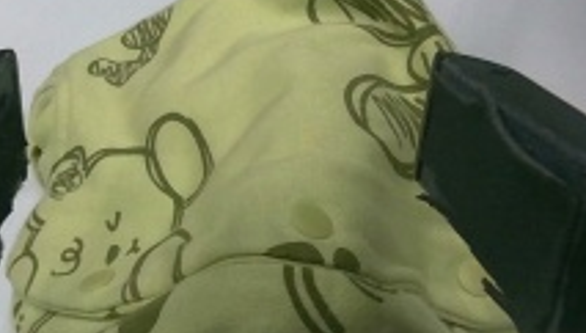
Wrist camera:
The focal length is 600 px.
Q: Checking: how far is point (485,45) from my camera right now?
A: roughly 25.2 centimeters
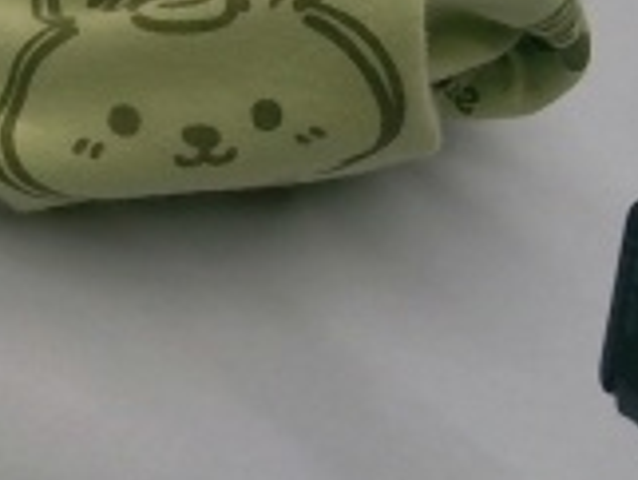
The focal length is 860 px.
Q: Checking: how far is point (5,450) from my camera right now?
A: roughly 13.6 centimeters
